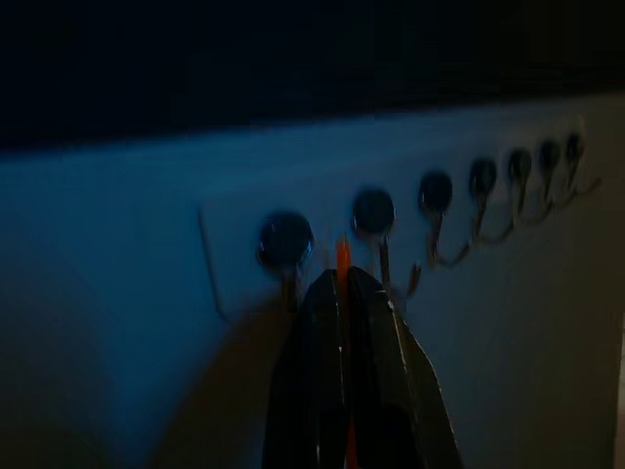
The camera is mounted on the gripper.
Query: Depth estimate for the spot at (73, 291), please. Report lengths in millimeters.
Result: 93 mm
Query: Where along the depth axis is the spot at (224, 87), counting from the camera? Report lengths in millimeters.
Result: 112 mm
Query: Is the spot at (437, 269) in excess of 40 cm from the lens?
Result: no
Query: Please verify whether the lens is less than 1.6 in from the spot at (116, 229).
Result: no
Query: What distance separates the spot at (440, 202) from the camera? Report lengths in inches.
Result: 6.8 in
